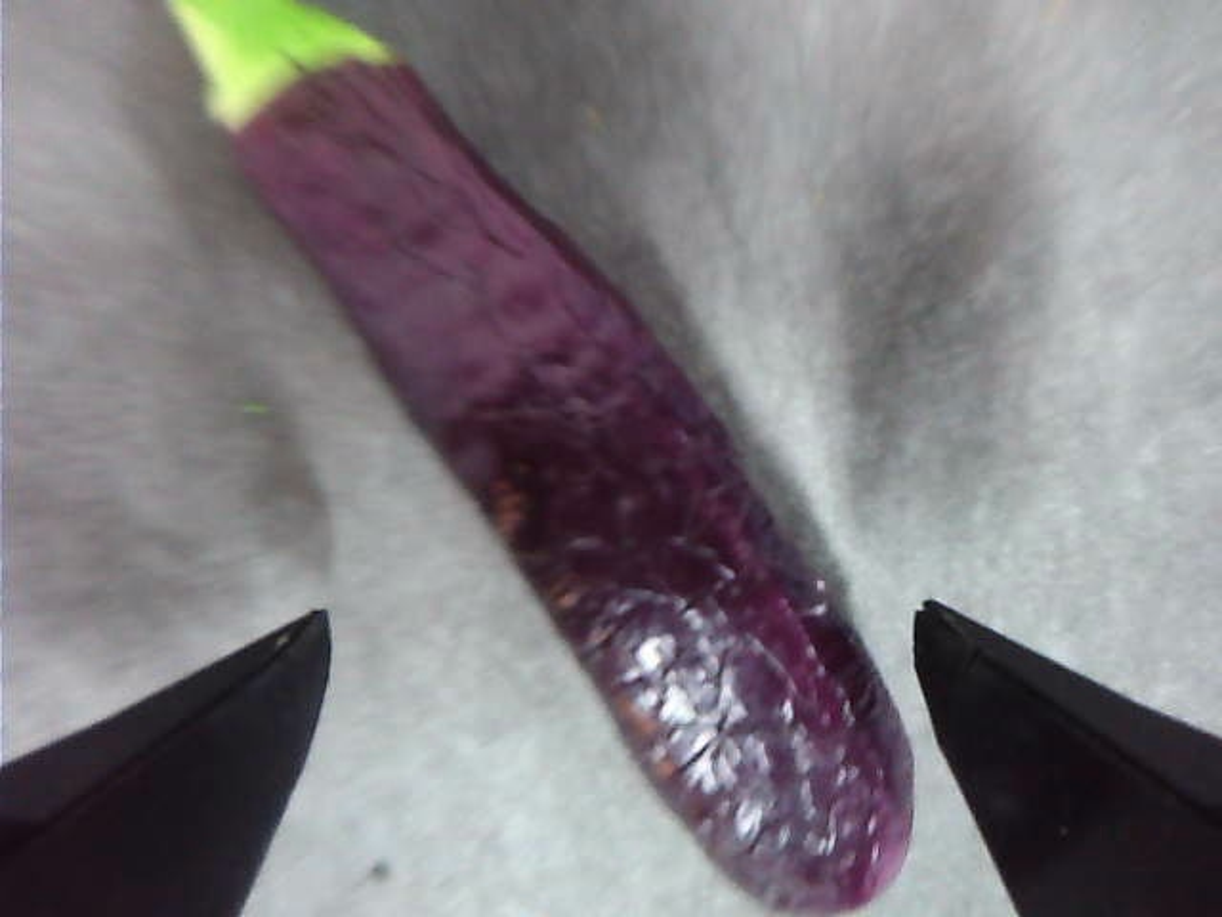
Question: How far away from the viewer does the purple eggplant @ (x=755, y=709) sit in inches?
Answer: 4.9 in or so.

